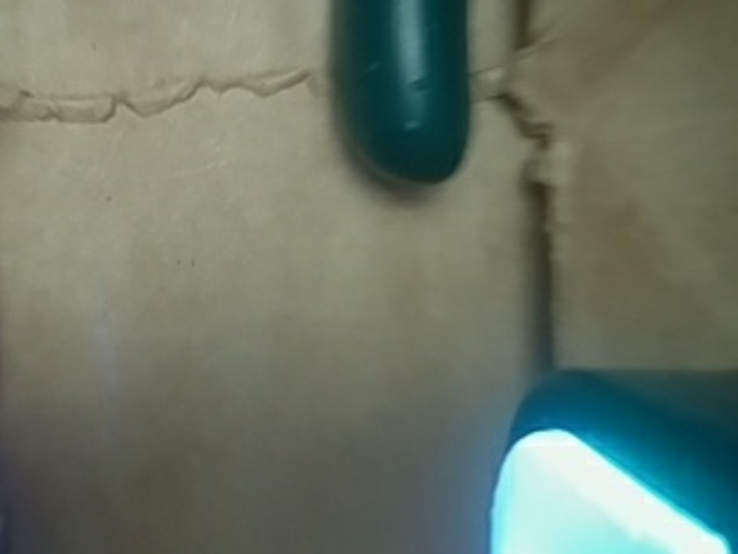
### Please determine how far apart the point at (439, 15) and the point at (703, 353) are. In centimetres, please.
8.7 cm

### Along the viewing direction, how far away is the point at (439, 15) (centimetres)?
13.4 cm

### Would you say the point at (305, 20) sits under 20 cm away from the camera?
yes

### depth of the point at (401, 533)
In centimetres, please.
15.8 cm

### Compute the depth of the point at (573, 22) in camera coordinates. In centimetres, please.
15.6 cm

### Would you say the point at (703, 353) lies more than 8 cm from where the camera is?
yes

